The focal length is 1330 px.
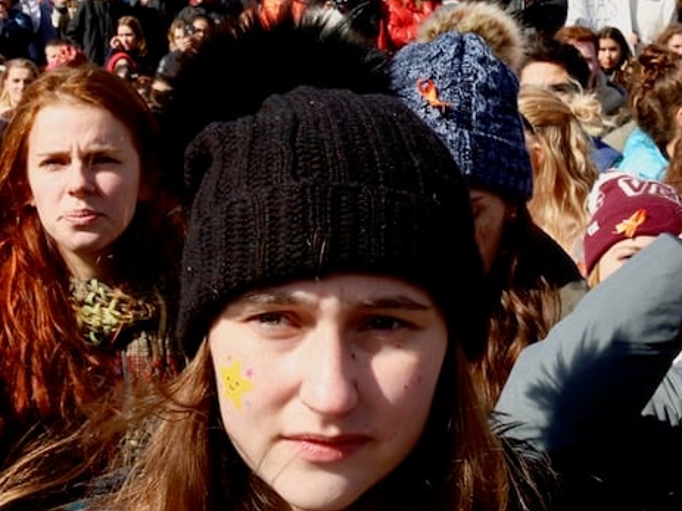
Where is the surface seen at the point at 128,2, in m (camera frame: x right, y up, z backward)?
(-2.12, 2.55, -13.55)

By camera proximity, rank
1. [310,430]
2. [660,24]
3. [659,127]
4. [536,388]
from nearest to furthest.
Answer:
[310,430], [536,388], [659,127], [660,24]

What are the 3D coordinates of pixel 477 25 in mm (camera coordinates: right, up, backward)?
(472, 792, -4542)

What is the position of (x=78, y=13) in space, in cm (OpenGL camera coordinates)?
(-246, 228, -1278)

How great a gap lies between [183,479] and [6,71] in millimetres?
7255

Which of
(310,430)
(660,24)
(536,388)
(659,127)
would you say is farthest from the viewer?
(660,24)

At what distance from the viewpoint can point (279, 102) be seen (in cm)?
174

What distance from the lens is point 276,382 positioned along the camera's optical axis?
1.61m

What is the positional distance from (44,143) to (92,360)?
1.81ft

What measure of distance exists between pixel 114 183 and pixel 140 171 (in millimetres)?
104

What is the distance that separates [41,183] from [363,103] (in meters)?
1.80

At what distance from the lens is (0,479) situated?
6.97ft

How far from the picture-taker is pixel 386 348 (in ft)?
5.32

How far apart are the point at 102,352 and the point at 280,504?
1.67m

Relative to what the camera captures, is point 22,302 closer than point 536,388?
No

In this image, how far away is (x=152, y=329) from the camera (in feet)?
11.1

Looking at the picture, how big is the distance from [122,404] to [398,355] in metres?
0.78

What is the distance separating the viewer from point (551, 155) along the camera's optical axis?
4.52 metres

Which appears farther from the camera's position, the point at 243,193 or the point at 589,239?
the point at 589,239

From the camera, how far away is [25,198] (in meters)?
3.47

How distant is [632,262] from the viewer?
1.81 metres

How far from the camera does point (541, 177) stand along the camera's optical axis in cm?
447
